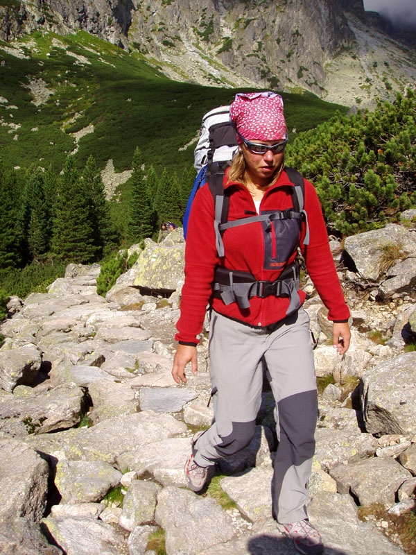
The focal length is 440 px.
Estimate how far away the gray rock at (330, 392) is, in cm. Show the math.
Opposite edges: (322, 393), (342, 393)
Real size: about 18.8 cm
Apparent size = 342 - 322 = 20 px
Distance = focal length * real size / apparent size = 440 * 18.8 / 20 = 413.6 cm
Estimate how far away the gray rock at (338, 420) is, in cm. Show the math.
Opposite edges: (318, 419), (363, 425)
Real size: about 37.3 cm
Apparent size = sqrt((363 - 318)^2 + (425 - 419)^2) = 45 px
Distance = focal length * real size / apparent size = 440 * 37.3 / 45 = 364.7 cm
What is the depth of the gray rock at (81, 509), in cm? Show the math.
Opposite edges: (50, 509), (102, 510)
Real size: about 34.0 cm
Apparent size = sqrt((102 - 50)^2 + (510 - 509)^2) = 52 px
Distance = focal length * real size / apparent size = 440 * 34.0 / 52 = 287.7 cm
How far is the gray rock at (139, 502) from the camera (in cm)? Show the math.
Opposite edges: (141, 480), (130, 531)
Real size: about 33.0 cm
Apparent size = sqrt((141 - 130)^2 + (531 - 480)^2) = 52 px
Distance = focal length * real size / apparent size = 440 * 33.0 / 52 = 279.2 cm
